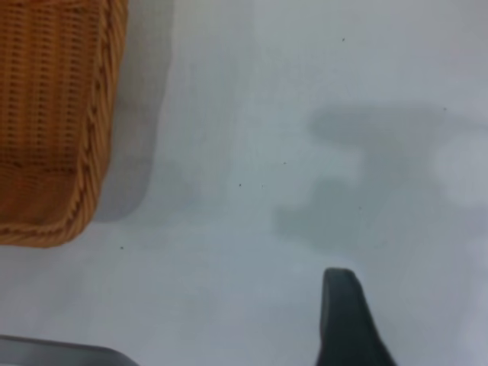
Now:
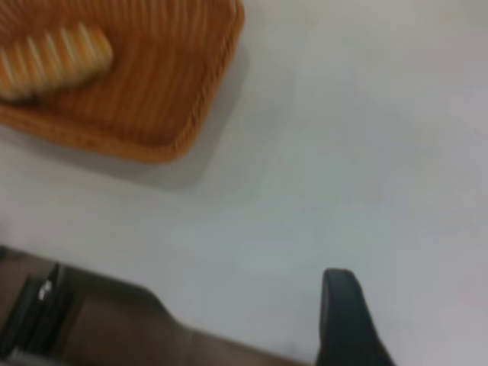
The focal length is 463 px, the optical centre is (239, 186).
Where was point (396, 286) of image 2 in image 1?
[430, 290]
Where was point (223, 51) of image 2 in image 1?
[99, 26]
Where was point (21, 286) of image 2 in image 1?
out of view
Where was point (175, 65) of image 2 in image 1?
[54, 29]
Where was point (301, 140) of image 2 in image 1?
[268, 108]
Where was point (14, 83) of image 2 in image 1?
out of view
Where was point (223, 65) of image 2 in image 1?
[105, 53]
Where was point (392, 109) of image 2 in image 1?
[400, 25]
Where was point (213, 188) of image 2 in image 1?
[160, 205]
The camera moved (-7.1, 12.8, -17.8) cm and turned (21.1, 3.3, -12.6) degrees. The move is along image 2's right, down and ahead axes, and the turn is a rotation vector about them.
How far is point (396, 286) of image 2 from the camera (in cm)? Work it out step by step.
In image 1: (430, 290)
Lens distortion: small
Corrected for the turn = (430, 290) rotated by (-21.1, -3.3, 12.6) degrees = (380, 536)
Shift in y = 536 − 286 = 250 px
Pixels from centre = 536 − 186 = 350 px
Depth = (focal length × move down − pixels from centre × move ahead) ÷ shift = (463 × 12.8 − 350 × (-17.8)) ÷ 250 = (5926.4 − (-6230)) ÷ 250 = 12156.4 ÷ 250 = 48.6 cm
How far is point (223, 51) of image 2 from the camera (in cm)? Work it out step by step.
In image 1: (99, 26)
Lens distortion: small
Corrected for the turn = (99, 26) rotated by (-21.1, -3.3, 12.6) degrees = (98, 172)
Shift in x = 98 − 223 = -125 px
Pixels from centre = 98 − 239 = -141 px
Depth = (focal length × move right − pixels from centre × move ahead) ÷ shift = (463 × (-7.1) − (-141) × (-17.8)) ÷ (-125) = (-3287.3 − 2509.8) ÷ (-125) = -5797.1 ÷ (-125) = 46.4 cm
